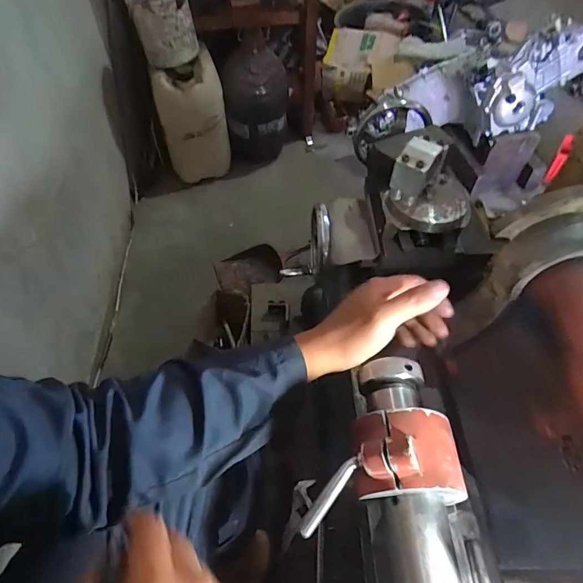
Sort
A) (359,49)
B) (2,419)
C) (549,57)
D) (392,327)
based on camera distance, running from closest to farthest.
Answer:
(2,419)
(392,327)
(549,57)
(359,49)

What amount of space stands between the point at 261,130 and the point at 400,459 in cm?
163.0

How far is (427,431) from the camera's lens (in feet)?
1.06

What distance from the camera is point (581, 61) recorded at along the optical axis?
4.957 feet

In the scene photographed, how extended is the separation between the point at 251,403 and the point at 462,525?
202 mm

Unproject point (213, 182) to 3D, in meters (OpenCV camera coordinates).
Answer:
(-0.345, -0.467, 1.775)

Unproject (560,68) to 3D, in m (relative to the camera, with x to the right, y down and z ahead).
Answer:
(0.894, -0.742, 1.493)

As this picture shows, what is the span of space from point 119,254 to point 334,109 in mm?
1192

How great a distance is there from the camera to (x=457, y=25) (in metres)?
2.44

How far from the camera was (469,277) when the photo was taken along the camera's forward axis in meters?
0.66

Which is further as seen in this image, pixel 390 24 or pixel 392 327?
pixel 390 24

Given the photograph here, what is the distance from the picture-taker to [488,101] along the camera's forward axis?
59.03 inches

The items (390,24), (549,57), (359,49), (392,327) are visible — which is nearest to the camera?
(392,327)

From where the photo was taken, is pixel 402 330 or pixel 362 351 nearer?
pixel 362 351

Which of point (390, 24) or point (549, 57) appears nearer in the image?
point (549, 57)

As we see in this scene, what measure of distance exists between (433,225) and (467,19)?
243.6 centimetres

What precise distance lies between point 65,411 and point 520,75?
5.439 ft

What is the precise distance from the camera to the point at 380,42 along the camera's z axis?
1.90 meters

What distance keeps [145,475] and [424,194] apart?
0.49 metres

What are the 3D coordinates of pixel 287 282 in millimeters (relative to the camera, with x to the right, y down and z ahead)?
(-17, -24, 1248)

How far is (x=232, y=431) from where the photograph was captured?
0.36 meters

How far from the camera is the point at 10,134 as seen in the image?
4.281 ft

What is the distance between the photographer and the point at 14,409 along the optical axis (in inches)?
10.88
